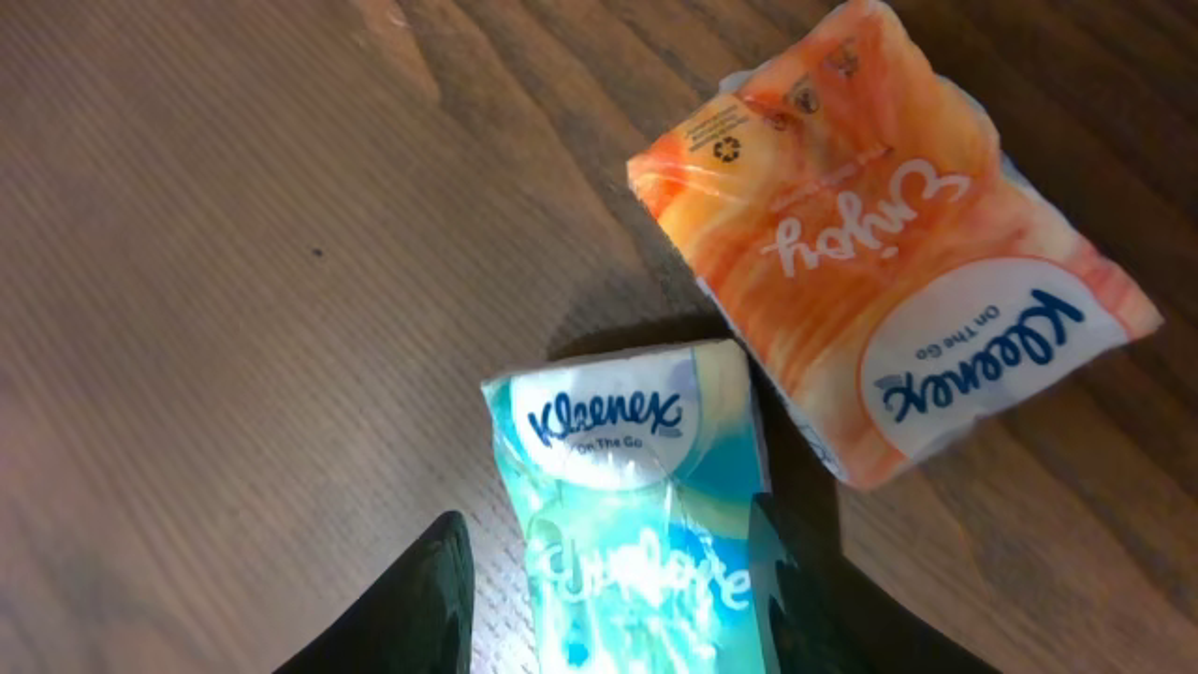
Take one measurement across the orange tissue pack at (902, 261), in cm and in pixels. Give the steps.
Actual size ≈ 7.1 cm
Edges: (763, 63), (1006, 408)
Apparent size = √((1006 − 763)² + (408 − 63)²) = 422 px
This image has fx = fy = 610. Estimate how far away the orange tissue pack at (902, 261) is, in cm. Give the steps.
Distance = focal length × actual size / apparent size = 610 × 7.1 / 422 = 10.3 cm
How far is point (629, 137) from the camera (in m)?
0.141
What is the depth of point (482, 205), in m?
0.155
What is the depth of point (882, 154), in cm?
10.0
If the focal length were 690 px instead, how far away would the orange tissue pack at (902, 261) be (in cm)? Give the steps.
Distance = focal length × actual size / apparent size = 690 × 7.1 / 422 = 11.6 cm
